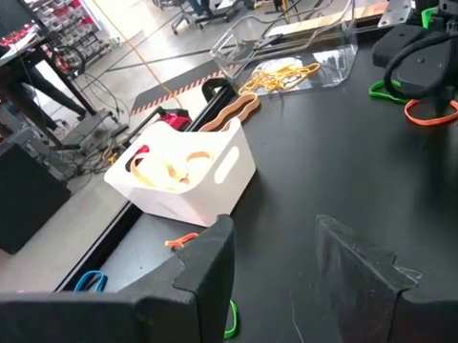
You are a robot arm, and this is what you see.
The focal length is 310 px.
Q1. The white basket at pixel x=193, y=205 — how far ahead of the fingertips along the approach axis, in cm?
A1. 24.3

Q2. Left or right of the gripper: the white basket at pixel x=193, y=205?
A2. left

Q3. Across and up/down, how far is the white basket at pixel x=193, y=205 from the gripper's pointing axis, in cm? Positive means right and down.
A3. -7.7, 10.8

